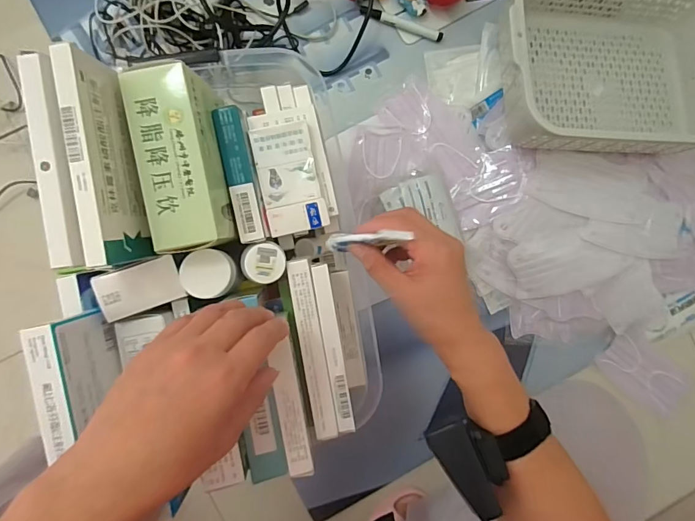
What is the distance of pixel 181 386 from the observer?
0.811 ft

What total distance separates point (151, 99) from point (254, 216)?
122mm

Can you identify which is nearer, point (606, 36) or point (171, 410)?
point (171, 410)

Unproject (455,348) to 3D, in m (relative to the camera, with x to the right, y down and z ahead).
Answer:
(0.083, 0.066, 0.328)

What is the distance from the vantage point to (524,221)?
24.45 inches

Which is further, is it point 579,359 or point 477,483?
point 579,359

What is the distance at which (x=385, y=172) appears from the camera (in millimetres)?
643

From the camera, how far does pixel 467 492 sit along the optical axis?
1.055 feet

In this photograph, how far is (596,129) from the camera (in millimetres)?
615

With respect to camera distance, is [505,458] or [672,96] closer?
[505,458]

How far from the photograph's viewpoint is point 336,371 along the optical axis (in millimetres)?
382

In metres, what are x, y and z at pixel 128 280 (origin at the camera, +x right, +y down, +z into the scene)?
(-0.182, 0.016, 0.371)

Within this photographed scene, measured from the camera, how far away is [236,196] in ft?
1.26

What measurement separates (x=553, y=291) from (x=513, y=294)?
60 millimetres

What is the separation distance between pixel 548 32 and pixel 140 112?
0.60 metres

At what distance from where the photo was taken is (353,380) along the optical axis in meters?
0.45

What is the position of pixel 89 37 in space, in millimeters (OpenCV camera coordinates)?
(-363, -317, 607)

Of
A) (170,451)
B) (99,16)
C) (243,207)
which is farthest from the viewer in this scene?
(99,16)

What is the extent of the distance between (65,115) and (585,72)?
2.217 feet

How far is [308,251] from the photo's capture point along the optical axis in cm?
47.4

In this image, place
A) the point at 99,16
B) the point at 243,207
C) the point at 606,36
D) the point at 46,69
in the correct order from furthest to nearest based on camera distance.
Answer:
the point at 606,36 → the point at 99,16 → the point at 243,207 → the point at 46,69

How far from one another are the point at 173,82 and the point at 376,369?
32.2 cm

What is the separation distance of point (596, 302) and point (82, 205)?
2.197ft
